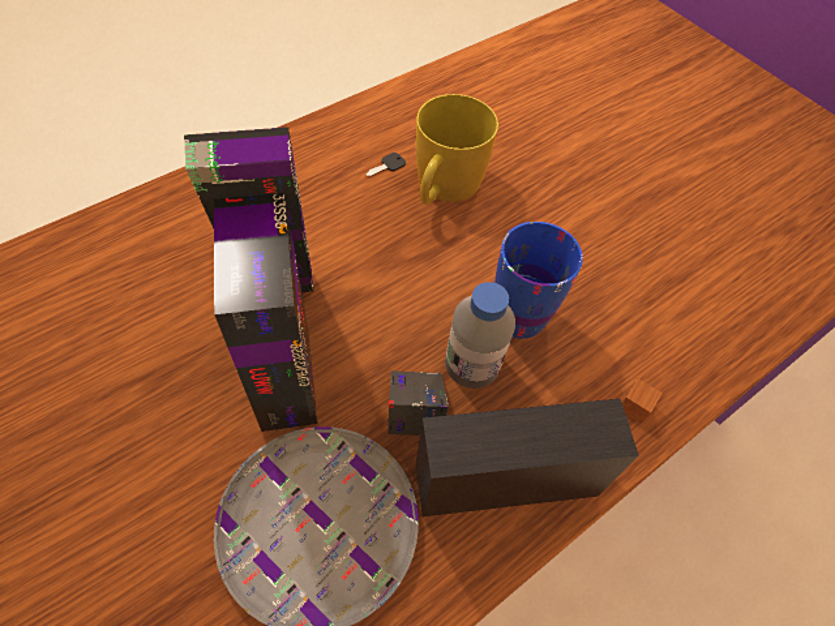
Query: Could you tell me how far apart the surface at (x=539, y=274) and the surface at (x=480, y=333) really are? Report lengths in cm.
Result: 13 cm
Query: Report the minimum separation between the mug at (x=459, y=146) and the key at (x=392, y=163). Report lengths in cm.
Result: 2 cm
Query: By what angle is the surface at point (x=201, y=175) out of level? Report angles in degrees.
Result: 77 degrees
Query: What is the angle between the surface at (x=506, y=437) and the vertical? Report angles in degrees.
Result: 90 degrees
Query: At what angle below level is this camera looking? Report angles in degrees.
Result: 57 degrees
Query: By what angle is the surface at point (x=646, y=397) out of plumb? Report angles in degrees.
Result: 90 degrees
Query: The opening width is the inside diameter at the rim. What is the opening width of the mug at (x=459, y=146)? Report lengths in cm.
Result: 8 cm
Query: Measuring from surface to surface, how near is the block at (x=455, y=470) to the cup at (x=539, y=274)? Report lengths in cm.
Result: 11 cm
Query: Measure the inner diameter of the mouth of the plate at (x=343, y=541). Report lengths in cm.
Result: 16 cm
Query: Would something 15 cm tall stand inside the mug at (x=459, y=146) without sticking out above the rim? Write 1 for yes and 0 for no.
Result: 0
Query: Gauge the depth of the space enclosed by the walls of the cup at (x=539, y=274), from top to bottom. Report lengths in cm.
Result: 10 cm
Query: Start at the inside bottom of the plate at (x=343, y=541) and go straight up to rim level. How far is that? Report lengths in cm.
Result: 1 cm
